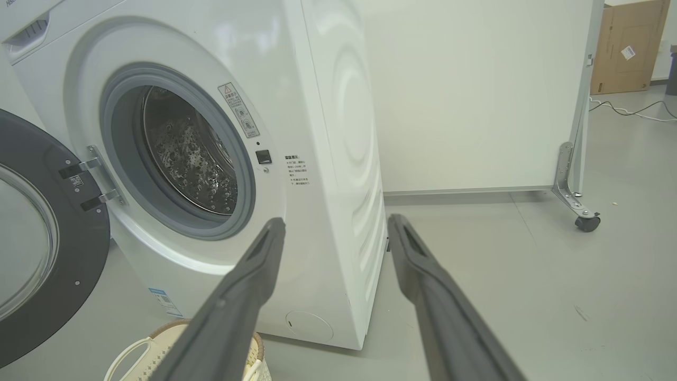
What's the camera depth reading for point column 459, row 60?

approx. 0.819 meters

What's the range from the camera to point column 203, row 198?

approx. 0.604 meters

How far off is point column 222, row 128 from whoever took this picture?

approx. 0.396 meters

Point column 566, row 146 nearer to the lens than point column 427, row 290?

no

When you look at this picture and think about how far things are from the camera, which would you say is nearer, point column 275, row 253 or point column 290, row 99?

point column 275, row 253

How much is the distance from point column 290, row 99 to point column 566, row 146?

approx. 0.988 meters

